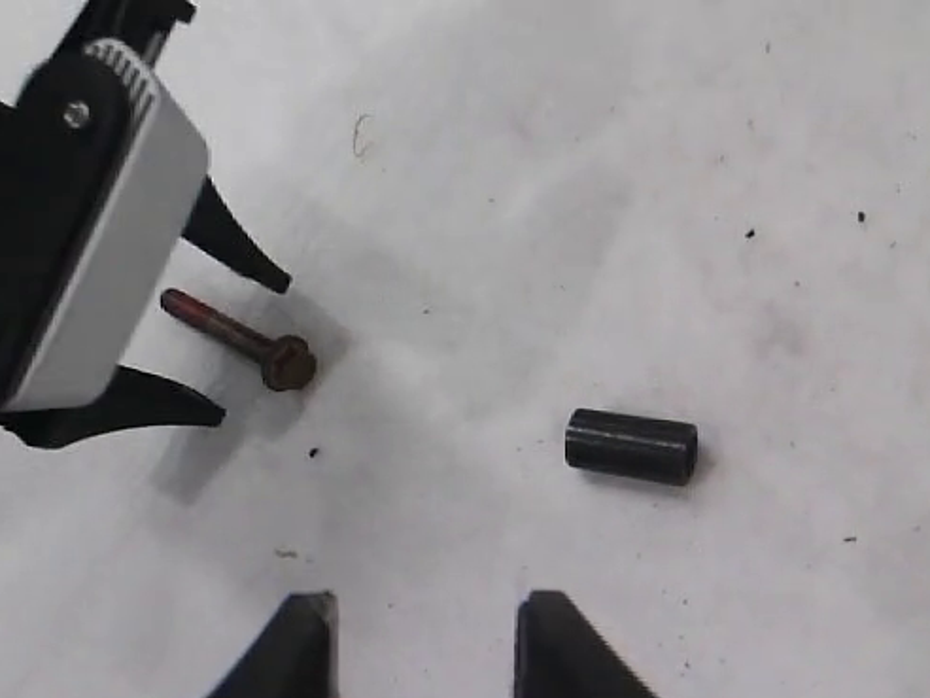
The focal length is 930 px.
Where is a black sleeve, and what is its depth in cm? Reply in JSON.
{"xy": [634, 449], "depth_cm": 25.6}
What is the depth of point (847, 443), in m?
0.249
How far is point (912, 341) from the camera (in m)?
0.247
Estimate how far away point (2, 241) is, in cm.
18.5
